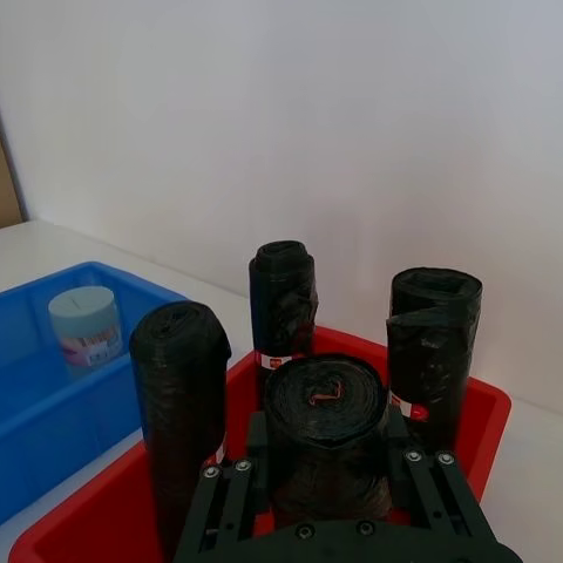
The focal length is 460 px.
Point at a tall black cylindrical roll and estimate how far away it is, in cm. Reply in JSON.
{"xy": [180, 348], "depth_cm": 19.0}
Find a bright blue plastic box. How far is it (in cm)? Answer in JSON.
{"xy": [24, 425], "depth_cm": 27.5}
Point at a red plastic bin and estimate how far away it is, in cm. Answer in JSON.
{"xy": [103, 522], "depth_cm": 23.7}
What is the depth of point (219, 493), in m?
0.137
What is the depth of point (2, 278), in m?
0.571
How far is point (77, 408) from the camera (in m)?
0.303
